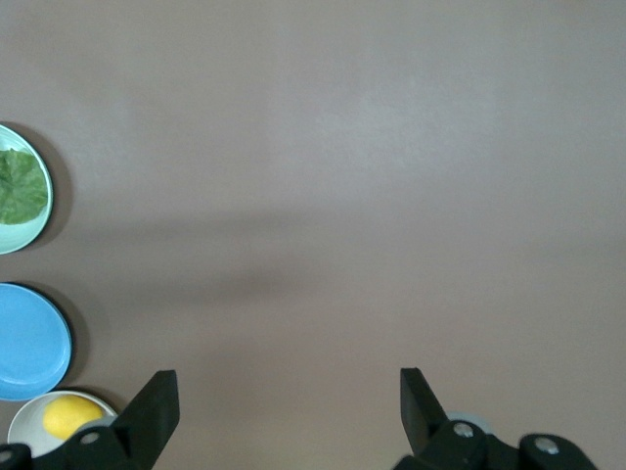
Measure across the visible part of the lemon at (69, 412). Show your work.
Real size ≈ 8.2 cm
Opposite edges: (45, 428), (90, 400)
Size in the image = √((90 - 45)² + (428 - 400)²) = 53 px
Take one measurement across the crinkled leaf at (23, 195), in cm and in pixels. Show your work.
Real size ≈ 10.5 cm
Opposite edges: (23, 152), (23, 222)
Size in the image = 222 - 152 = 70 px
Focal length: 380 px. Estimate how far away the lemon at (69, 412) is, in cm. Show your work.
Depth = focal length × real size / size in the image = 380 × 8.2 / 53 = 58.8 cm
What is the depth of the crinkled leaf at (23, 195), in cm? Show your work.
Depth = focal length × real size / size in the image = 380 × 10.5 / 70 = 57.0 cm
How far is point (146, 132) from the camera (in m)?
0.56
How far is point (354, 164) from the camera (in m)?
0.56
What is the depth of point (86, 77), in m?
0.54
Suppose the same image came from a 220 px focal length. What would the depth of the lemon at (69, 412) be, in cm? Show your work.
Depth = focal length × real size / size in the image = 220 × 8.2 / 53 = 34.0 cm
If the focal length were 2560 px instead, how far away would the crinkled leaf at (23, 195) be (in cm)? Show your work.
Depth = focal length × real size / size in the image = 2560 × 10.5 / 70 = 384.0 cm
